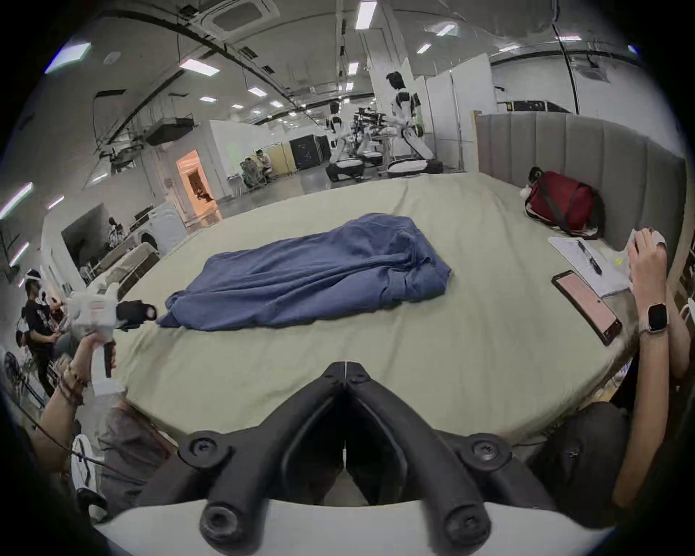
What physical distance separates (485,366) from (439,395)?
0.065 m

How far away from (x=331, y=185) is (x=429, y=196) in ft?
10.792

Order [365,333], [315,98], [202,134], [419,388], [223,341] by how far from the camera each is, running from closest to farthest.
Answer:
[419,388]
[365,333]
[223,341]
[202,134]
[315,98]

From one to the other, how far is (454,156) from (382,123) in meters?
1.557

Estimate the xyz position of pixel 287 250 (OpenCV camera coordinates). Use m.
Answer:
(-0.149, -0.068, 0.492)

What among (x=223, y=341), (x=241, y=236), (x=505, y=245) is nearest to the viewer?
(x=223, y=341)

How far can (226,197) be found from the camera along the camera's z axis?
6045 mm

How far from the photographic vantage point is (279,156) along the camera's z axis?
22.101 feet

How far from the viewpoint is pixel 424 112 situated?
305.3cm

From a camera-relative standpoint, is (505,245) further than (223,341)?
Yes

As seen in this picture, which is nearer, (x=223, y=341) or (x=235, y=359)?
(x=235, y=359)

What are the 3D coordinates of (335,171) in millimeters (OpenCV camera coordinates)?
(-231, -1961, 3453)

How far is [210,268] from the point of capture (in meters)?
0.542

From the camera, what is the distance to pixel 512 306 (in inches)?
9.31

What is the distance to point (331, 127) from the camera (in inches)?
120.87

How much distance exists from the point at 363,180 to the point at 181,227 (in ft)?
9.904

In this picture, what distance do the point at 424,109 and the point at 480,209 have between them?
165.18 inches

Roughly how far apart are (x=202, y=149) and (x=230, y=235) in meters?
7.304

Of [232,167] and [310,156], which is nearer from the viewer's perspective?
[232,167]

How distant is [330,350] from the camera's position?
9.94 inches

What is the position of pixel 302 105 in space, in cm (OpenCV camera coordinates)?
(-171.1, -656.3, 584.8)

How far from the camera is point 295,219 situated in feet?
2.393

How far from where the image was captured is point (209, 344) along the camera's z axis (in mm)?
294
